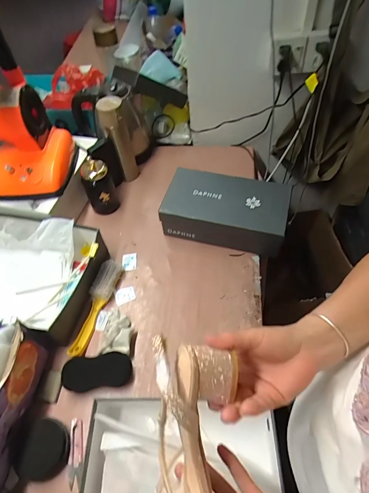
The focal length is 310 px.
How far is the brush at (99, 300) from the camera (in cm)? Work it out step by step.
Edges: (115, 261), (71, 357)
Actual size parallel to the image plane ≈ 23.4 cm
Size in pixels = sqrt((115 - 71)^2 + (357 - 261)^2) = 106 px
Depth = focal length * actual size / size in pixels = 310 * 23.4 / 106 = 68.4 cm
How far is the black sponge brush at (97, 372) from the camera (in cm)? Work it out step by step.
Edges: (60, 378), (133, 368)
Actual size parallel to the image plane ≈ 14.3 cm
Size in pixels = sqrt((133 - 60)^2 + (378 - 368)^2) = 74 px
Depth = focal length * actual size / size in pixels = 310 * 14.3 / 74 = 59.9 cm
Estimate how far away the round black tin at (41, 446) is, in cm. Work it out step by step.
Edges: (42, 417), (42, 481)
Actual size parallel to the image plane ≈ 11.0 cm
Size in pixels = 481 - 417 = 64 px
Depth = focal length * actual size / size in pixels = 310 * 11.0 / 64 = 53.3 cm
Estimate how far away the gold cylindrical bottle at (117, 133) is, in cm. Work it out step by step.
Edges: (107, 96), (128, 182)
Actual size parallel to the image plane ≈ 24.7 cm
Size in pixels = sqrt((128 - 107)^2 + (182 - 96)^2) = 89 px
Depth = focal length * actual size / size in pixels = 310 * 24.7 / 89 = 86.0 cm
